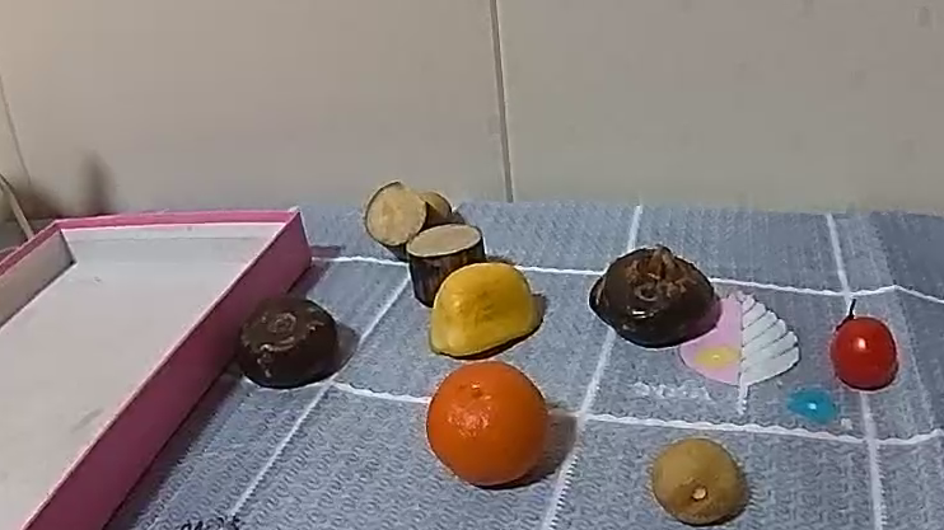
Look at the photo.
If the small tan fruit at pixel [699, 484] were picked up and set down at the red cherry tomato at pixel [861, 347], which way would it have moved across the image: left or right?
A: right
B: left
A
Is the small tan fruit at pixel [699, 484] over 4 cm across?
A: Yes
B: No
B
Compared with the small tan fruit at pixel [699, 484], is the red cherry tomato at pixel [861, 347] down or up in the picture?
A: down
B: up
B
